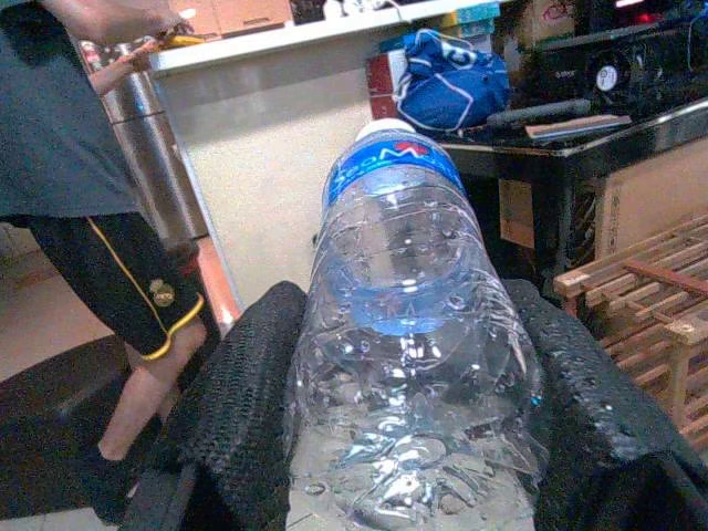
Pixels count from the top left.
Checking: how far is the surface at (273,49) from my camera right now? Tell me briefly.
The surface at (273,49) appears at a camera distance of 108.6 cm.
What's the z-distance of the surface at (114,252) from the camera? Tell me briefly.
The surface at (114,252) lies at roughly 84.8 cm from the camera.
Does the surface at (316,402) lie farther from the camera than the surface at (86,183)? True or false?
False.
